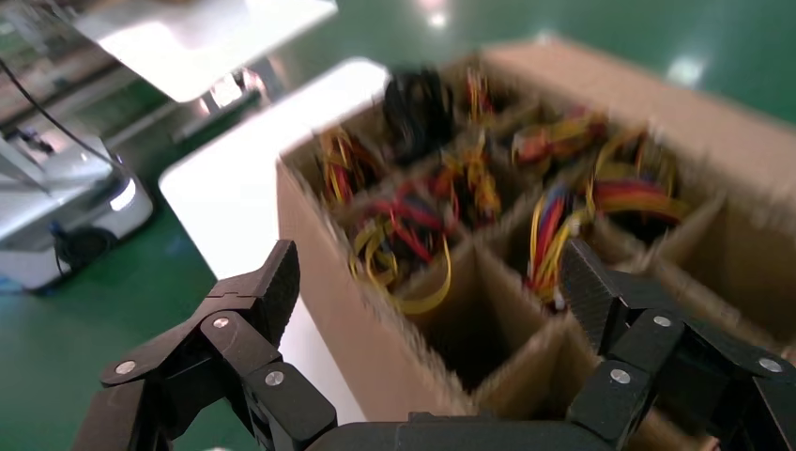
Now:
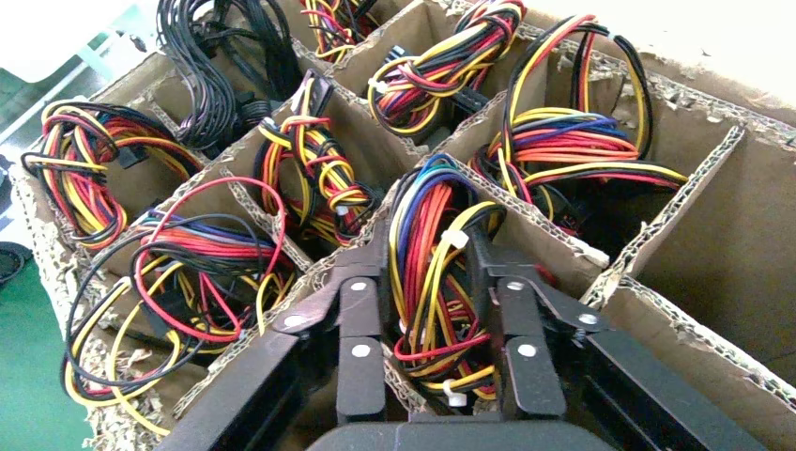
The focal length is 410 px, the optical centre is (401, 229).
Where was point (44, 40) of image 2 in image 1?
[195, 73]
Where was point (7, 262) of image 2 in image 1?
[97, 245]
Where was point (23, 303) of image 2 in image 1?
[100, 280]
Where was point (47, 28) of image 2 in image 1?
[198, 64]
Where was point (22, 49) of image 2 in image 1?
[177, 77]
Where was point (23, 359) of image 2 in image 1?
[92, 331]
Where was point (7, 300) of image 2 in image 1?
[88, 277]
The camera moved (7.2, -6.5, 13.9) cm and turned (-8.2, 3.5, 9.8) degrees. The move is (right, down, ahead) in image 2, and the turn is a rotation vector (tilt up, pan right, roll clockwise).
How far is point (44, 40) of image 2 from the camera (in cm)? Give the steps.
Same point in image 1: (195, 73)
Lens distortion: small
Without the rotation = (195, 73) rotated by (8.2, -3.5, -9.8) degrees = (117, 39)
Shift in x = 117 − 44 = 73 px
Pixels from centre = 117 − 401 = -284 px
Depth = (focal length × move right − pixels from centre × move ahead) ÷ shift = (410 × 7.2 − (-284) × 13.9) ÷ 73 = (2952 − (-3947.6)) ÷ 73 = 6899.6 ÷ 73 = 94.5 cm
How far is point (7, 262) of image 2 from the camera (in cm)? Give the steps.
Same point in image 1: (97, 245)
Lens distortion: small
Without the rotation = (97, 245) rotated by (8.2, -3.5, -9.8) degrees = (60, 242)
Shift in x = 60 − 7 = 53 px
Pixels from centre = 60 − 401 = -341 px
Depth = (focal length × move right − pixels from centre × move ahead) ÷ shift = (410 × 7.2 − (-341) × 13.9) ÷ 53 = (2952 − (-4739.9)) ÷ 53 = 7691.9 ÷ 53 = 145.1 cm
